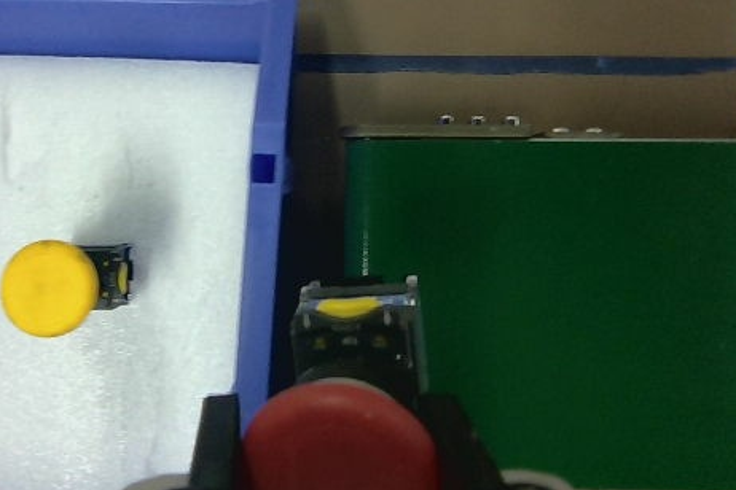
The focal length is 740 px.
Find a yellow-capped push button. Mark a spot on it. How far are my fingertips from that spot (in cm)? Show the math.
Where the fingertips would meet: pixel (329, 441), depth ≈ 16.0 cm
Yellow-capped push button: pixel (50, 290), depth ≈ 29.1 cm
Forward = object depth − fingertip depth = 29.1 − 16.0 = 13.1 cm
Right of the fingertips ≈ -10.1 cm
Down from the fingertips ≈ -1.2 cm
Distance = √(forward² + right² + down²) = √(13.1² + (-10.1)² + (-1.2)²) = 16.6 cm
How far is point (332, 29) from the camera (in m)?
0.39
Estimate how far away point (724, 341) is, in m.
0.31
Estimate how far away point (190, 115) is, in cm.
37.2
